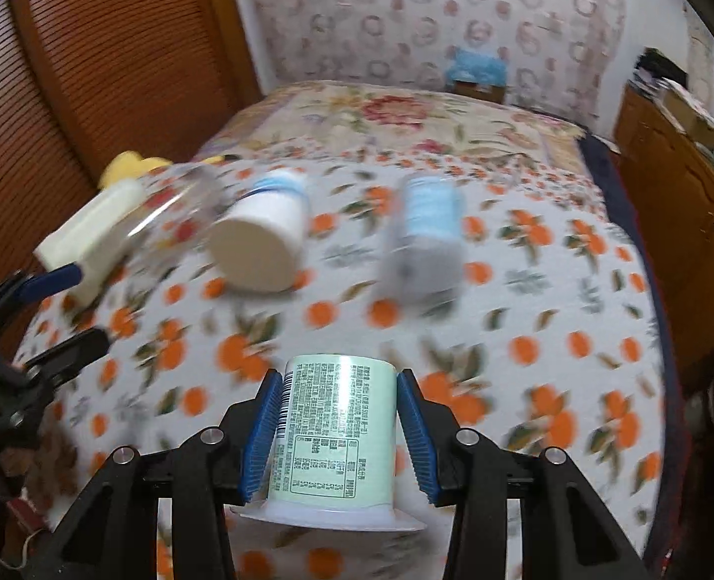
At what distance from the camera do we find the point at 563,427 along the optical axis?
0.487ft

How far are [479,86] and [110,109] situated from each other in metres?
1.733

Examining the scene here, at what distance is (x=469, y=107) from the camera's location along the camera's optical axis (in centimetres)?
100.3

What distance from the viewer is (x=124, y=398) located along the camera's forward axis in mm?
181

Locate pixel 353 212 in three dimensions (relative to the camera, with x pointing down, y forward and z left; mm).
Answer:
(-69, 269, 3)

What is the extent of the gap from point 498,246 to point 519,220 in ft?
0.146

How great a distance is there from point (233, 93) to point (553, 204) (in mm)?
1336

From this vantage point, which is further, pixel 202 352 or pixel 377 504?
pixel 202 352

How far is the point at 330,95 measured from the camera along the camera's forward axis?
109.2 centimetres

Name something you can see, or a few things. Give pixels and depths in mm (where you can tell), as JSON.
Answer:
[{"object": "wooden wall", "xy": [67, 80]}, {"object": "pale green yogurt cup", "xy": [335, 440], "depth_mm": 89}]

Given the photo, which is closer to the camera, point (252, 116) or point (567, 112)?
point (252, 116)

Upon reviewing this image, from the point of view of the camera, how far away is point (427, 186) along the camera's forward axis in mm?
198

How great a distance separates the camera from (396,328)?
20.0 cm

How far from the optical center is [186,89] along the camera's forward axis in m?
0.827

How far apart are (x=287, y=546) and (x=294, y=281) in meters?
0.175

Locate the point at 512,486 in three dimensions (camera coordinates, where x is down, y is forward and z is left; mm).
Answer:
(49, 60, -41)

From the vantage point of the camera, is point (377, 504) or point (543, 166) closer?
point (377, 504)

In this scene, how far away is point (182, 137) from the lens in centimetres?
89.7
